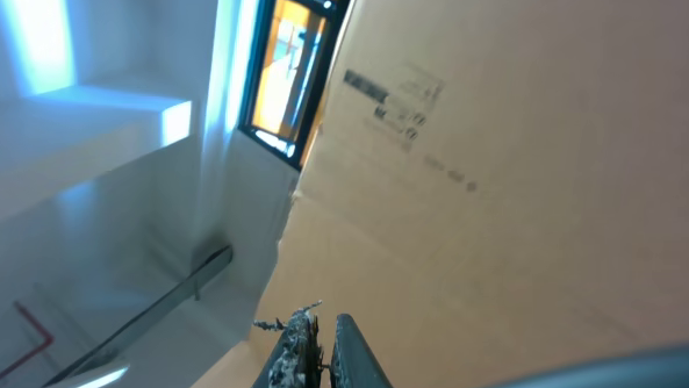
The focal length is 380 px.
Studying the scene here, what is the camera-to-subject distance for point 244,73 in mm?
3096

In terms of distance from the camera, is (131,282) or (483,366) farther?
(131,282)

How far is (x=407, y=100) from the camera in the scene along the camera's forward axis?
486 mm

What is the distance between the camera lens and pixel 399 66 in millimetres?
469

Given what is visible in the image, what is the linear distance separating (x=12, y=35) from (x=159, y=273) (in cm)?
296.0

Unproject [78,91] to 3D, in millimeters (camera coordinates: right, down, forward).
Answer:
(-1930, -747, 2644)

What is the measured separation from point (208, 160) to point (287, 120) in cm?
86.2

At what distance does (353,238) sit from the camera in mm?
658

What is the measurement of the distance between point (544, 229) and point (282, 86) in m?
2.810

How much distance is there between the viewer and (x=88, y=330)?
12.208 feet

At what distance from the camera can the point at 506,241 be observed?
507 millimetres

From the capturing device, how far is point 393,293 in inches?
26.29

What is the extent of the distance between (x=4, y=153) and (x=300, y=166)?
2007 mm

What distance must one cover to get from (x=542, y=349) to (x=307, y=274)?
1.419 ft

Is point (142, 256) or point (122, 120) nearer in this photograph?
point (122, 120)

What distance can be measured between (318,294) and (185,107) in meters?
2.704

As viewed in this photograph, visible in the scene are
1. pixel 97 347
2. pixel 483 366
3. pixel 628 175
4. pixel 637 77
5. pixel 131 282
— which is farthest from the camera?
pixel 131 282

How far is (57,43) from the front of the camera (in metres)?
2.408

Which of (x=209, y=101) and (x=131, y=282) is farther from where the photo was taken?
(x=131, y=282)

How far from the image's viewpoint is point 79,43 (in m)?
2.536

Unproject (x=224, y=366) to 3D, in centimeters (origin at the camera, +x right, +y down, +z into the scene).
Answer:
(-38.3, 55.2, 119.2)

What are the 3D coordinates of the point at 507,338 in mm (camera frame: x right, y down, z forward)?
(246, 219, 578)

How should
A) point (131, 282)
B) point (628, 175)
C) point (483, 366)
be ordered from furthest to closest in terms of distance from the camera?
point (131, 282), point (483, 366), point (628, 175)
